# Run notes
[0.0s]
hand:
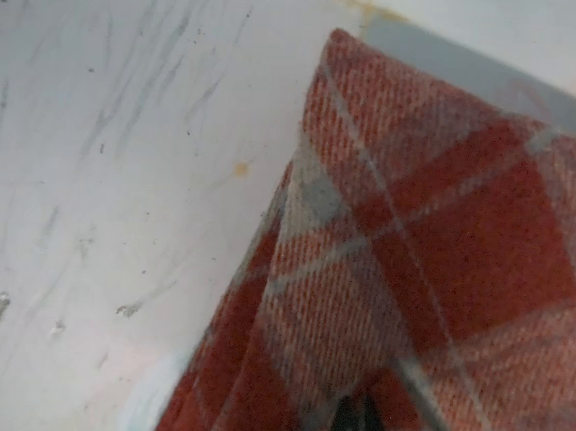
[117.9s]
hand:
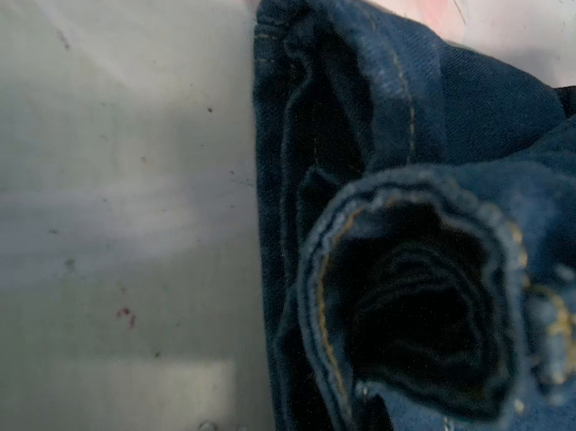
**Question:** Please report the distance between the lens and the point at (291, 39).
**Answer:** 10.3cm

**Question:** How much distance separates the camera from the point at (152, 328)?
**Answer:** 9.3cm

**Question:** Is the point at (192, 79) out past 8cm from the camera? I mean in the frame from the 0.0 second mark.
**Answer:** Yes

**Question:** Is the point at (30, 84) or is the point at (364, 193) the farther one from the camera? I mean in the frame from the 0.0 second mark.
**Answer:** The point at (30, 84)

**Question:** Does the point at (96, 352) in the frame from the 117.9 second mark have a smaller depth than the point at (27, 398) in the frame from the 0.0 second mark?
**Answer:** Yes

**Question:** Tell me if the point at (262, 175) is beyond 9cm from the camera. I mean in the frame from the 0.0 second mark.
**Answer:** Yes

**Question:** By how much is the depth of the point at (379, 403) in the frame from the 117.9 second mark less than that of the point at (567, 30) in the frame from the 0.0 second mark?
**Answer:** 2.6cm

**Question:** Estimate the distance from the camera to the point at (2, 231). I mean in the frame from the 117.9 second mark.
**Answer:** 8.3cm

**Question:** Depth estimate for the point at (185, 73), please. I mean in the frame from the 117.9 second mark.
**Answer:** 10.0cm

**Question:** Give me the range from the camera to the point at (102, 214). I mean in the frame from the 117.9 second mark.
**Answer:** 9.0cm

